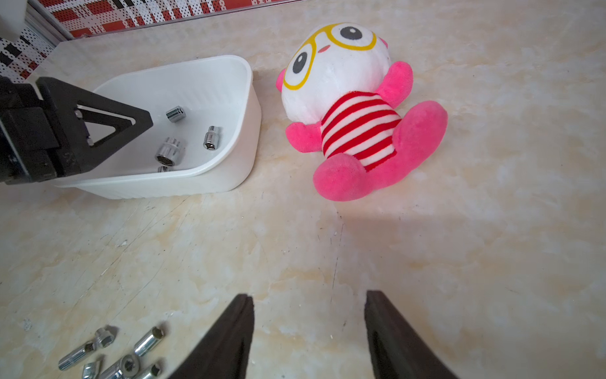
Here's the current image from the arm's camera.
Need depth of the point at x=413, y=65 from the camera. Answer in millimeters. 304
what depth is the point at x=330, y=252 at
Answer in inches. 8.6
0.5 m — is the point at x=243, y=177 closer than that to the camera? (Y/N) Y
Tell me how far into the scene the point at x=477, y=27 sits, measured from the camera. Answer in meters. 0.312
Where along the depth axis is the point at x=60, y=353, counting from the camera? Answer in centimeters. 23.0
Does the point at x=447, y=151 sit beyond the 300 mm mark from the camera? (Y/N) N
